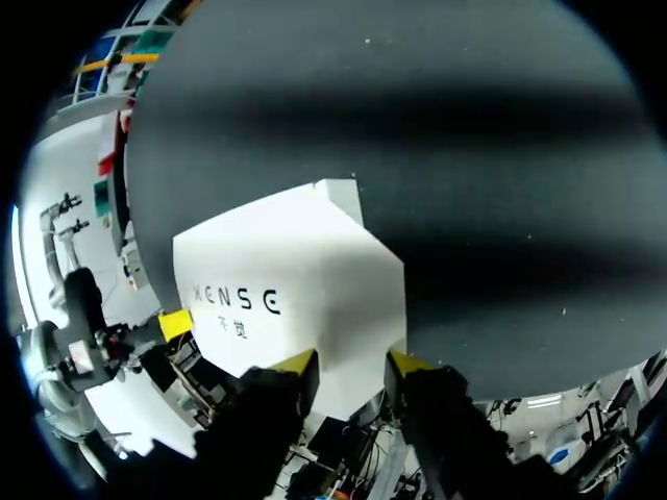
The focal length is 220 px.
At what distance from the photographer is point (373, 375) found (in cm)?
11.3

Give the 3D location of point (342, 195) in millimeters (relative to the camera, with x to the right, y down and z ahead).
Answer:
(-3, -39, 113)

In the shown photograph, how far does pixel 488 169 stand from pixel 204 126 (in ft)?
0.844

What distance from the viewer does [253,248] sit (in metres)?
0.120

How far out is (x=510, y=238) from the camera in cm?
9.8

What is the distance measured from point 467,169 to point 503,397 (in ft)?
0.625

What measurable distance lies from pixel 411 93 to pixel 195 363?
9.833ft

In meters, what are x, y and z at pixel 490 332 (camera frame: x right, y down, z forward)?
(0.097, 0.045, 0.122)

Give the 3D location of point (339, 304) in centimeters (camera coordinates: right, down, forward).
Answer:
(-0.5, 1.9, 10.9)

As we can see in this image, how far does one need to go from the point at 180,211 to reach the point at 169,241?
0.314 ft

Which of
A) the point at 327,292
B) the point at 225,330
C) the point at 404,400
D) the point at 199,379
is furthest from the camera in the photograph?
the point at 199,379

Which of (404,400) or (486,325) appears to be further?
(486,325)

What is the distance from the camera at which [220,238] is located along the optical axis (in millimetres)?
138

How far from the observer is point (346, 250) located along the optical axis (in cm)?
10.4

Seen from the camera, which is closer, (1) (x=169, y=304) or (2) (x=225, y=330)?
(2) (x=225, y=330)

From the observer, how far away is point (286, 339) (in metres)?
0.130

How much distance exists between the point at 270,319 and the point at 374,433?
4.531 ft

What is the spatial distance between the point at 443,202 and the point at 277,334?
0.423 ft

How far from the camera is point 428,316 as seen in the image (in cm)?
13.7

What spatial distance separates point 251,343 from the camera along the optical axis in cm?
15.3

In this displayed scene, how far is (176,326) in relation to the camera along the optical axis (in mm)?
184

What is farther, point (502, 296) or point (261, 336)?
point (261, 336)

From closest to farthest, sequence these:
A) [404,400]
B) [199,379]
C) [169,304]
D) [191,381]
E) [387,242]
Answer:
[404,400] < [387,242] < [169,304] < [191,381] < [199,379]
